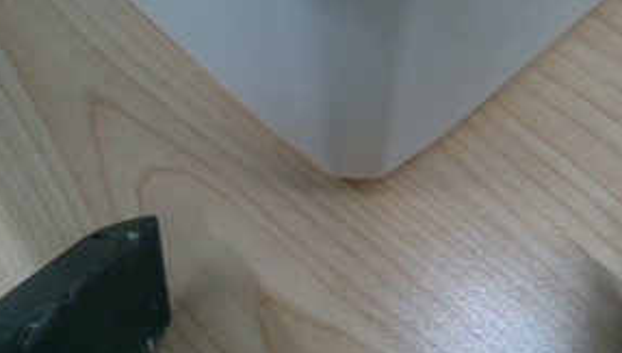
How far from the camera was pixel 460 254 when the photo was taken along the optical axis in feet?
0.329

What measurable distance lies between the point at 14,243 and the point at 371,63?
9.3 cm

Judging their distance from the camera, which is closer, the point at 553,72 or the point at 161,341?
the point at 161,341

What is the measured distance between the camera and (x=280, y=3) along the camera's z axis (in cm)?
6.6

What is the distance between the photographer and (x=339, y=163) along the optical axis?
94 millimetres

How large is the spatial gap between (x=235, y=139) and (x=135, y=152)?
0.024 meters

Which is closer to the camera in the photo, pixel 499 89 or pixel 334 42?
pixel 334 42

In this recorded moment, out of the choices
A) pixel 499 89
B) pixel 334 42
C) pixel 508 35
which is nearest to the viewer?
pixel 334 42

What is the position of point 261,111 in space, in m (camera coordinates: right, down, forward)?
(-0.011, -0.015, 0.113)

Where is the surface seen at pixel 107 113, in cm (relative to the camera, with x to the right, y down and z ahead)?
(-5.2, -1.6, 12.7)

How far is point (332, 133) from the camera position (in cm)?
8.7

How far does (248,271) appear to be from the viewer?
10.3 cm

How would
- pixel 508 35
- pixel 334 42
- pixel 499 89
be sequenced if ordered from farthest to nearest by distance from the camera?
1. pixel 499 89
2. pixel 508 35
3. pixel 334 42

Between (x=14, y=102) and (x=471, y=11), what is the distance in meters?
0.118

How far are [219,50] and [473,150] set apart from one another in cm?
6.3

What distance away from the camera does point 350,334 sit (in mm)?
94

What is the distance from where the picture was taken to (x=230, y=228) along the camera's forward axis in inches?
4.26

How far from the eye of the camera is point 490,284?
9.6cm

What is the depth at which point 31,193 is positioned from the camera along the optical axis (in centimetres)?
11.7

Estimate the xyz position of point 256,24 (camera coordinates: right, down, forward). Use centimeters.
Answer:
(-0.8, -2.4, 7.7)

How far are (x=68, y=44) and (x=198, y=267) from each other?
80 mm

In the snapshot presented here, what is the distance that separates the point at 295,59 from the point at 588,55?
95mm

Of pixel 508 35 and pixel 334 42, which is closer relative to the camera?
pixel 334 42
